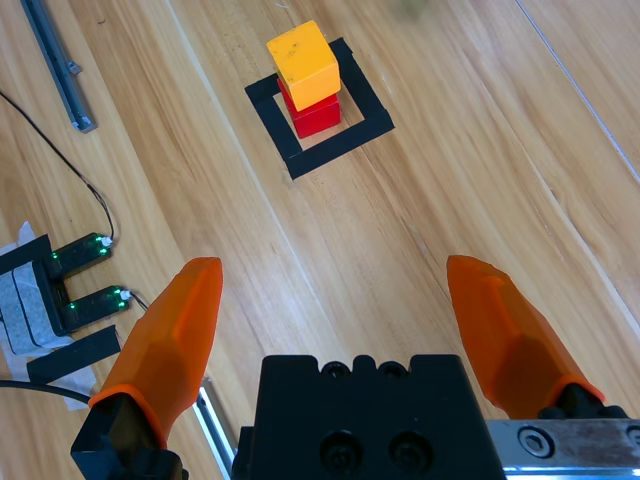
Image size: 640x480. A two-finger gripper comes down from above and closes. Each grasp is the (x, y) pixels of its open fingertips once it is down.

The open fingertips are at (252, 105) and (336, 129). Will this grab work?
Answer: No

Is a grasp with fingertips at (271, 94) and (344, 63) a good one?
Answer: Yes

